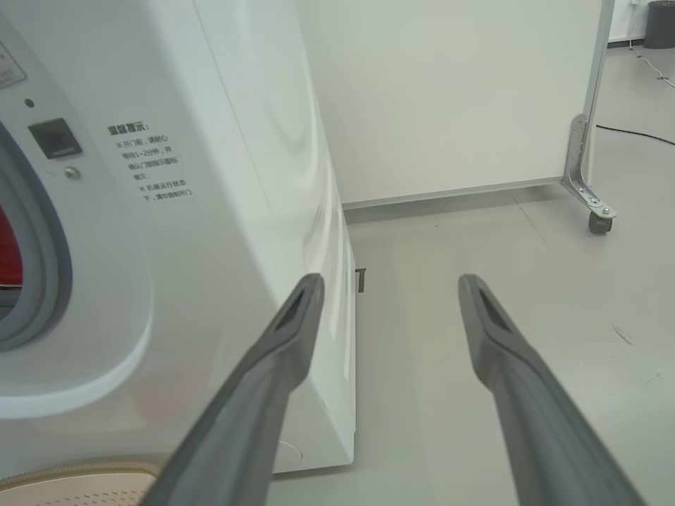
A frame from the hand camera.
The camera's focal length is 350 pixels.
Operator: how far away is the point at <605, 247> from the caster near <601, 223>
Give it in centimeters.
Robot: 5.6 centimetres.
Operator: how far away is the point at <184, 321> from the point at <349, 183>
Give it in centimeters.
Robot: 64.9 centimetres.
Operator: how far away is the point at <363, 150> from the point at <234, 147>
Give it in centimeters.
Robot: 62.6 centimetres.
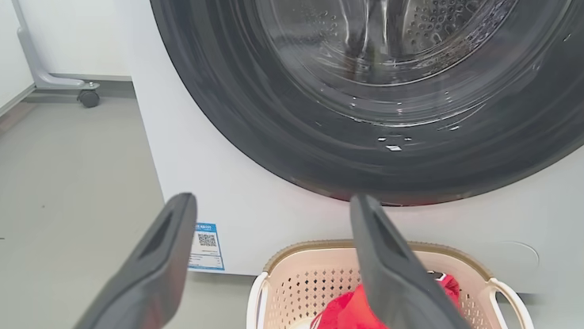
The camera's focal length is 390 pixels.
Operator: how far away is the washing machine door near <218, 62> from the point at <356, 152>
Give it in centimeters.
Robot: 17.5 centimetres.
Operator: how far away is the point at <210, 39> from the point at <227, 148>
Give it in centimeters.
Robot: 14.3 centimetres.
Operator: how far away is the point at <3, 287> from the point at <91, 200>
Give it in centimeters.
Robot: 22.4 centimetres.
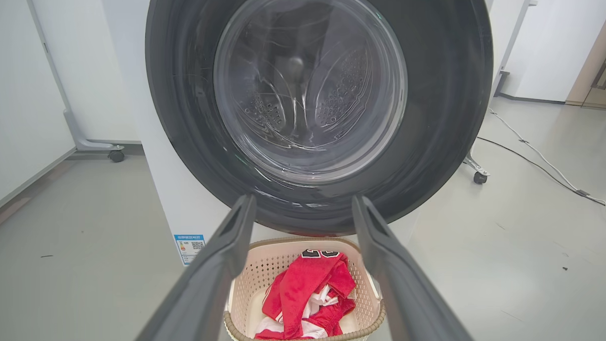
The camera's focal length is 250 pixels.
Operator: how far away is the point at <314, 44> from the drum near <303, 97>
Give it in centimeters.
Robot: 9.4 centimetres.
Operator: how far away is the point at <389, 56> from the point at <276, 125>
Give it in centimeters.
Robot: 23.2 centimetres.
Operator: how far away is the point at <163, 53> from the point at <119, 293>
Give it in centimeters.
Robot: 55.9 centimetres.
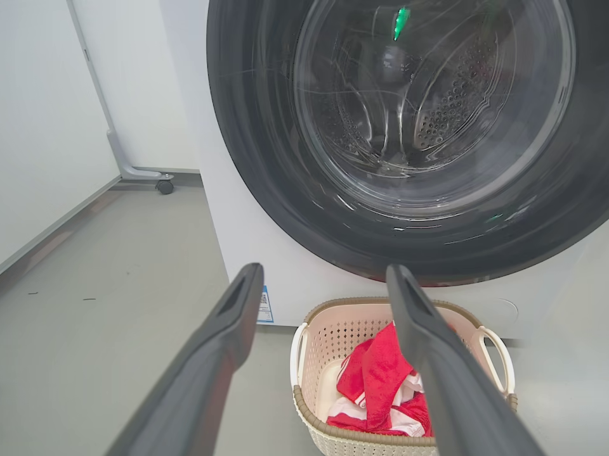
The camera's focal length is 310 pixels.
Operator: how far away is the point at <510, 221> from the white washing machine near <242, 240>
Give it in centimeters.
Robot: 39.5 centimetres.
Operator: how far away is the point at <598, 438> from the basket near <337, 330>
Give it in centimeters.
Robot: 43.3 centimetres.
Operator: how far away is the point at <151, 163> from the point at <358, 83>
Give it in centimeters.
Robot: 102.6 centimetres.
